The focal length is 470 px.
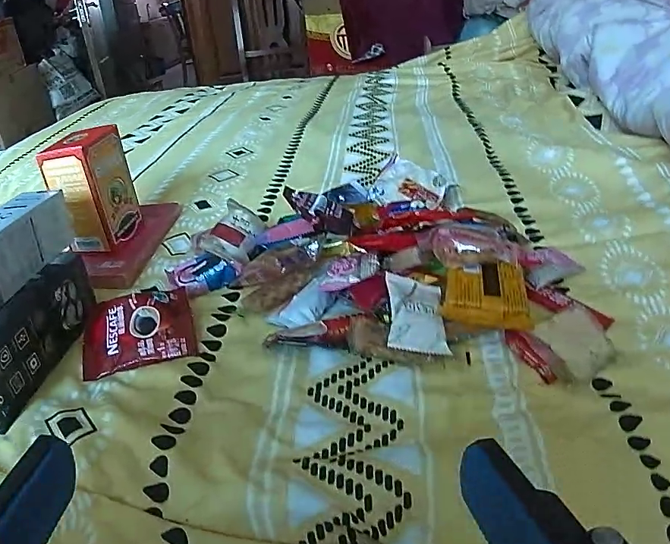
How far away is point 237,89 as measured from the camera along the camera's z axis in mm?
1284

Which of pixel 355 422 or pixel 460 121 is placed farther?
pixel 460 121

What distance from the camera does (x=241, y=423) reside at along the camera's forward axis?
0.998 feet

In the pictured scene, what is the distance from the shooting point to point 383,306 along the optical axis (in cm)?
37.6

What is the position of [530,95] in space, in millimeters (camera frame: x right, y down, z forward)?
(457, -407, 953)

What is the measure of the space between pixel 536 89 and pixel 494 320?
34.10 inches

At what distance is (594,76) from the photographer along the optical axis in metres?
0.738

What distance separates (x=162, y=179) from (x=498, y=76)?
897 mm

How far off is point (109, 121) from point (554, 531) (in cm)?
132.0

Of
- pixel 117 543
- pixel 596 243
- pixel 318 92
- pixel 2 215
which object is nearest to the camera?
pixel 117 543

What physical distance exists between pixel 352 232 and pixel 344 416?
21.6 centimetres

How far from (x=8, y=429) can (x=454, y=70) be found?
1.295 meters

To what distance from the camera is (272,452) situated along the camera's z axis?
27.6 centimetres

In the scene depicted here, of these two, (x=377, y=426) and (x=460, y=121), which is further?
(x=460, y=121)

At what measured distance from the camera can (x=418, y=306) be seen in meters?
0.362

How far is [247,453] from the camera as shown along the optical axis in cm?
27.4

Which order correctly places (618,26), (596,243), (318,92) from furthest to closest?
(318,92), (618,26), (596,243)

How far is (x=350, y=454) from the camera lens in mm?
280

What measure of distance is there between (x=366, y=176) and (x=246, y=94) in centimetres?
66.6

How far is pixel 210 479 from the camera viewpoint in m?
0.252

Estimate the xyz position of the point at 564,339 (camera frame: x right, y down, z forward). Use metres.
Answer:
(0.187, 0.050, 0.340)

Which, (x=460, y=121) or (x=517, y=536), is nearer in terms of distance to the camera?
(x=517, y=536)

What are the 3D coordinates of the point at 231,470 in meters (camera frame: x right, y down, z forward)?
(-0.061, 0.119, 0.258)
